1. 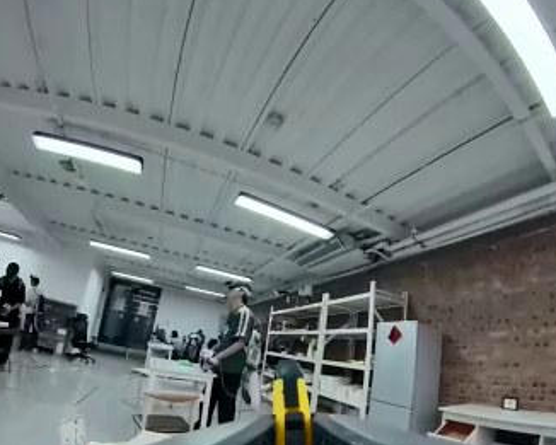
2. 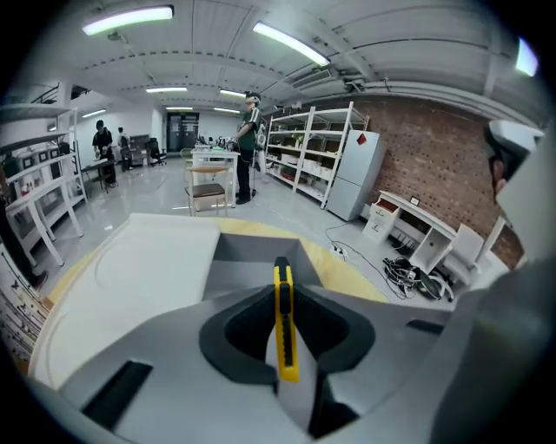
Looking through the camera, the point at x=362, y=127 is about 2.1 meters away.
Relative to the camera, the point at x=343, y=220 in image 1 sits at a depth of 3.6 meters.
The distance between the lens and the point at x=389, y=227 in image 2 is 1.6 meters.
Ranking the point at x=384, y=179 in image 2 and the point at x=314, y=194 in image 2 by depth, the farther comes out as the point at x=314, y=194 in image 2.
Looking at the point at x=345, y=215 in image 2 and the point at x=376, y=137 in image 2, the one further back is the point at x=345, y=215 in image 2.
